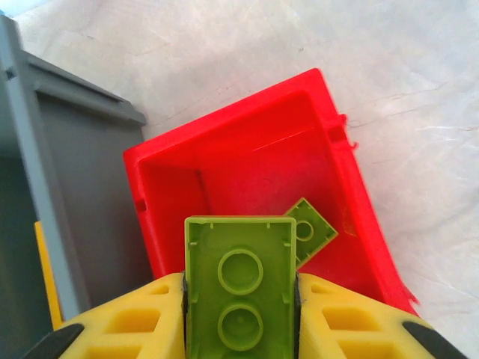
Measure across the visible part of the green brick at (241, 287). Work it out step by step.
Real size ≈ 2.9 cm
Edge pixels: (188, 287), (293, 287)
Size in pixels = 293 − 188 = 105 px
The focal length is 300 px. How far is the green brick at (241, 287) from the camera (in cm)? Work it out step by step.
Depth = focal length × real size / size in pixels = 300 × 2.9 / 105 = 8.3 cm
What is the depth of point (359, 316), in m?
0.070
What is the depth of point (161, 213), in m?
0.173
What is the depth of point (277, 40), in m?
0.226
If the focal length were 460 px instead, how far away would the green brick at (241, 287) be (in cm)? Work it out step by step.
Depth = focal length × real size / size in pixels = 460 × 2.9 / 105 = 12.7 cm
